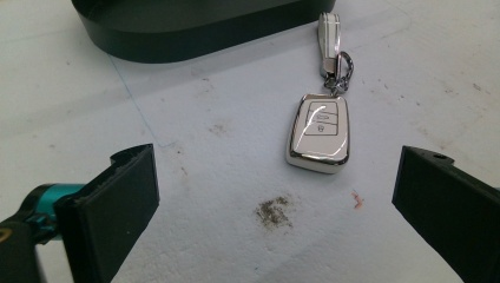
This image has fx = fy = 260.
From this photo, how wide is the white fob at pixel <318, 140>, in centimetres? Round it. 4
